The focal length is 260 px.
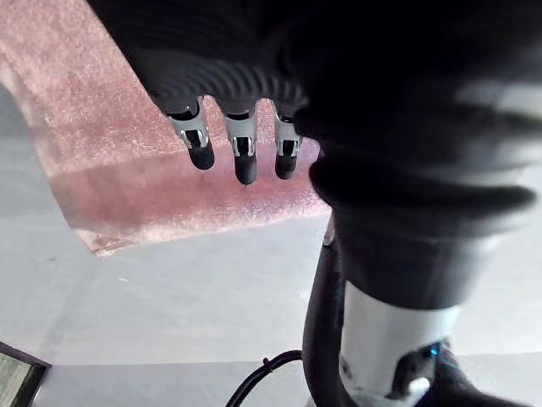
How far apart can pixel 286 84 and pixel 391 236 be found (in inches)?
2.15

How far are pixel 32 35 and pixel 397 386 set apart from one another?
280 millimetres

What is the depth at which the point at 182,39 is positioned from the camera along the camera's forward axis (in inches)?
2.87

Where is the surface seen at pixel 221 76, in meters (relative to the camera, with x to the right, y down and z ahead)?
(-0.016, -0.041, 0.087)

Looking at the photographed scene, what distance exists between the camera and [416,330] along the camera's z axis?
2.82 inches

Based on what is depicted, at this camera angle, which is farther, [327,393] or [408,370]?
[327,393]

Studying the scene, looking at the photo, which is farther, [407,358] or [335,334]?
[335,334]

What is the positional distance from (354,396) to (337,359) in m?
0.028

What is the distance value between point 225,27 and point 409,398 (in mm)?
125

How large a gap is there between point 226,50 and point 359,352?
10.0 centimetres

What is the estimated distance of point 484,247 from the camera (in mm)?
62

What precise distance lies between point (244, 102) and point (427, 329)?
10.3cm

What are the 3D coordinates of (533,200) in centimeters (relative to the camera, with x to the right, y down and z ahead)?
(6.7, -0.1, 6.5)

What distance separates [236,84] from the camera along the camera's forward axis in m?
0.091

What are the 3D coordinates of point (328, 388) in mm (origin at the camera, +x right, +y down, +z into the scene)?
(29, 92, 128)

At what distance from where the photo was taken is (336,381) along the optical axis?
113 millimetres

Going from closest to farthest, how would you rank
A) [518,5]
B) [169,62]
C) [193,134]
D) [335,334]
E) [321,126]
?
[518,5] < [321,126] < [169,62] < [335,334] < [193,134]

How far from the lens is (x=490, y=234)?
59mm

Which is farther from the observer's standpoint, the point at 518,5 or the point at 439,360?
the point at 439,360

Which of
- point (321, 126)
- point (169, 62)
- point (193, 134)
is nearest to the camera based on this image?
point (321, 126)

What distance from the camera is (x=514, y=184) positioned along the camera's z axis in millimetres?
60

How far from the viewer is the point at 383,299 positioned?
7.0cm

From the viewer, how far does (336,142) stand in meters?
0.060
